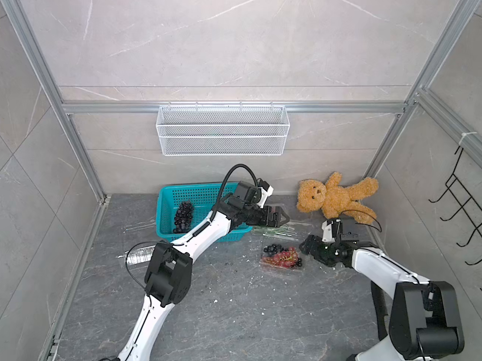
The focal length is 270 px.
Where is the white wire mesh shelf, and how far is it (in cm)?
(181, 134), 90.0 cm
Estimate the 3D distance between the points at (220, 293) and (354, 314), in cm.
45.1
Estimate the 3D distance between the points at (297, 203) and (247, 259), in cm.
35.4
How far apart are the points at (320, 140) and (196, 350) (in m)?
0.88
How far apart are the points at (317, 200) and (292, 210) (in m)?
0.11
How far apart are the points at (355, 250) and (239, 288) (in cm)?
42.3
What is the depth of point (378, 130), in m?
1.02
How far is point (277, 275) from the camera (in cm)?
98.2
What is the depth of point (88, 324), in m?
0.87
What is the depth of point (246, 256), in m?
1.03
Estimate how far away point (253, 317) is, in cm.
88.5
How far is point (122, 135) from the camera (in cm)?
103.4
